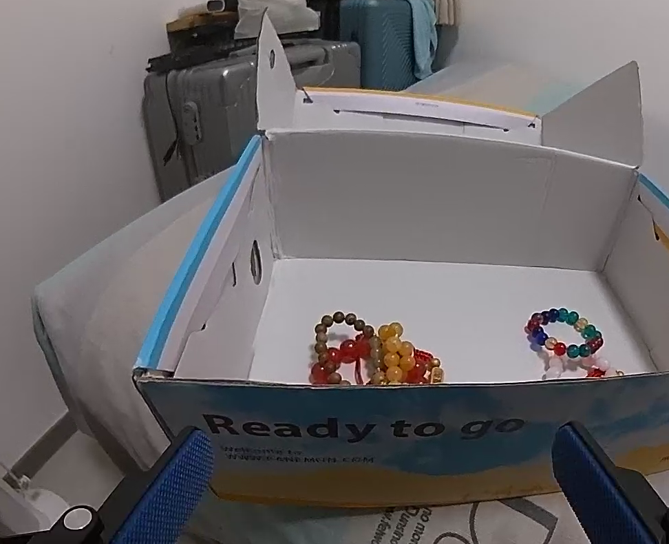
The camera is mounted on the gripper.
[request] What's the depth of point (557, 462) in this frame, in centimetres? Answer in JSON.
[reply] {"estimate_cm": 9.3}
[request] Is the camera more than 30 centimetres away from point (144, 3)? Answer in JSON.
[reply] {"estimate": true}
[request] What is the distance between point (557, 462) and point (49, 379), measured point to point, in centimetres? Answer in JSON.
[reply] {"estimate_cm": 97.4}
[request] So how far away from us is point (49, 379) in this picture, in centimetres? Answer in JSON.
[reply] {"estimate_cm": 75.7}
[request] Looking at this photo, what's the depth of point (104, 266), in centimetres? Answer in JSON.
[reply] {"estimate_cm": 43.0}
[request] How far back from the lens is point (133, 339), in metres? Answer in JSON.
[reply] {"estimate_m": 0.327}
